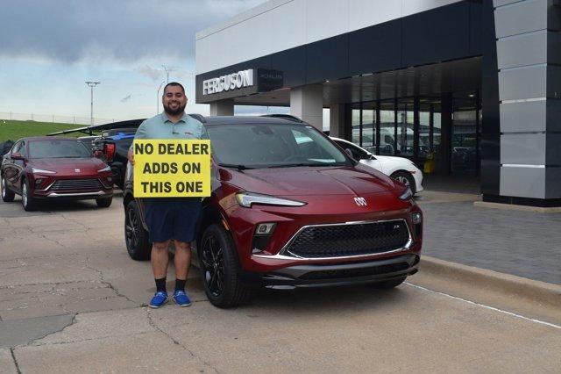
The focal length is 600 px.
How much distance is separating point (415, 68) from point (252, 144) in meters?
12.6

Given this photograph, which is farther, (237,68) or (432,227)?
(237,68)

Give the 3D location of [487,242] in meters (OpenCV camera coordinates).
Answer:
(2.80, 0.75, 8.16)

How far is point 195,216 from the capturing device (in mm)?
5418

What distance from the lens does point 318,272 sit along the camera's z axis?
4859 mm

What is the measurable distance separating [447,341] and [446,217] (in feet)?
21.9

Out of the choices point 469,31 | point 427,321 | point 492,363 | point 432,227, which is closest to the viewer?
point 492,363

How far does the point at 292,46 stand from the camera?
22.4m

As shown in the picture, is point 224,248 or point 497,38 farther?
point 497,38

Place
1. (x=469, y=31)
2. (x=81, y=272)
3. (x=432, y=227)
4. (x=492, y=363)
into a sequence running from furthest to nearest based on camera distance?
1. (x=469, y=31)
2. (x=432, y=227)
3. (x=81, y=272)
4. (x=492, y=363)

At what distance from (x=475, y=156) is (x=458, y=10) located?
33.4ft

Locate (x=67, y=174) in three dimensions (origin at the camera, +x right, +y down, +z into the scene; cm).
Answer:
(-455, -27, 1295)

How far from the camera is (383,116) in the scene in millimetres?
28500

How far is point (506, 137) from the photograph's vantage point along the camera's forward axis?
12.3 meters

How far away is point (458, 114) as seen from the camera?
25172 millimetres

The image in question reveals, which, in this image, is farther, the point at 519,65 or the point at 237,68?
the point at 237,68

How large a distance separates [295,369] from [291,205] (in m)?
1.41

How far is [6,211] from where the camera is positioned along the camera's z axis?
1349 centimetres

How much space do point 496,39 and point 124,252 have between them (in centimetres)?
862

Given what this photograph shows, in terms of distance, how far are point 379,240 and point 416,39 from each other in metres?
12.8

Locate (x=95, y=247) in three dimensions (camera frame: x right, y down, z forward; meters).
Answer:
(-2.64, 0.86, 8.65)

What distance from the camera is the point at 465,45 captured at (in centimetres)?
1521

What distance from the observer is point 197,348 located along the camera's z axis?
4.38 meters
